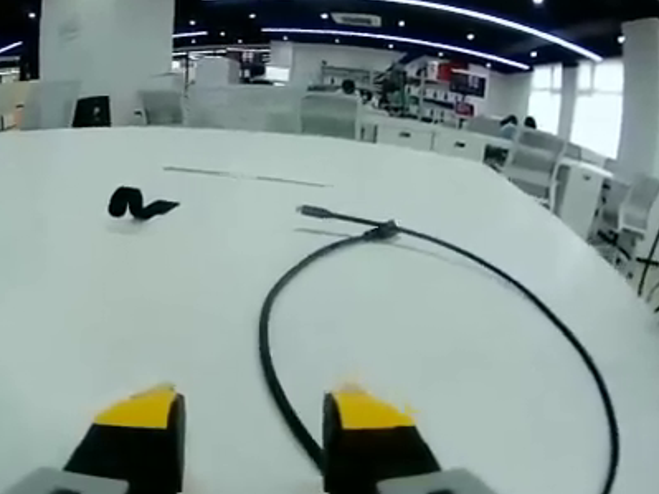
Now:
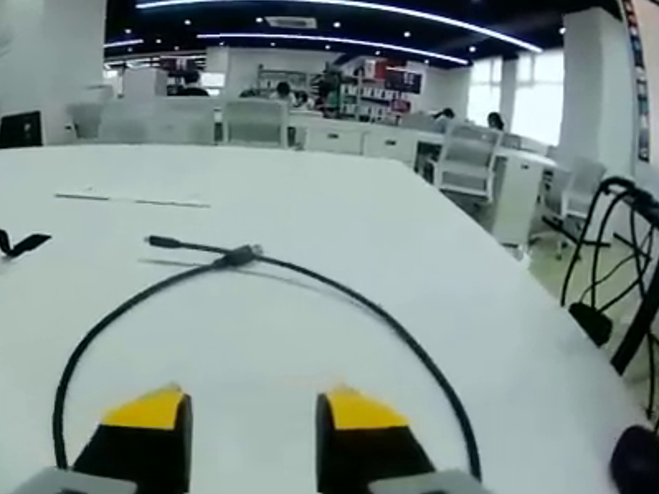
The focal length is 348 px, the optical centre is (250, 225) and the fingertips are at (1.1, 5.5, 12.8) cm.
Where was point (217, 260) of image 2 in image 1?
[367, 231]
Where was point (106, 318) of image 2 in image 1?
[276, 283]
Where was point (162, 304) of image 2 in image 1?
[317, 272]
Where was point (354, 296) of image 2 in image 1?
[489, 268]
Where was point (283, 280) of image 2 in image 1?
[424, 252]
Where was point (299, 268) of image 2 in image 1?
[443, 241]
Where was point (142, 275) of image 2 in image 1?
[299, 242]
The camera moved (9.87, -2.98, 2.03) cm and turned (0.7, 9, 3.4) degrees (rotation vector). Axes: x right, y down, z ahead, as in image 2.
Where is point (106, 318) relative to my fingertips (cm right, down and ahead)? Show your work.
Match in image 1: (276, 283)
Lens distortion: too large to triangulate
Depth by eye ≈ 25.0 cm
Right of the camera ≈ -11.3 cm
Down from the camera ≈ 7.3 cm
Offset = (right, down, depth) - fingertips = (-11.3, 7.3, 25.0) - (1.1, 5.5, 12.8) = (-12.4, 1.8, 12.2) cm
Would closing now pinch that exact spot? no
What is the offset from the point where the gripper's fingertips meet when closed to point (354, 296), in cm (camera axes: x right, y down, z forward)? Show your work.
Match in image 1: (489, 268)
Lens distortion: too large to triangulate
Depth by eye ≈ 29.0 cm
Right of the camera ≈ 9.1 cm
Down from the camera ≈ 6.2 cm
Offset = (right, down, depth) - fingertips = (9.1, 6.2, 29.0) - (1.1, 5.5, 12.8) = (8.0, 0.7, 16.2) cm
Would closing now pinch that exact spot? no
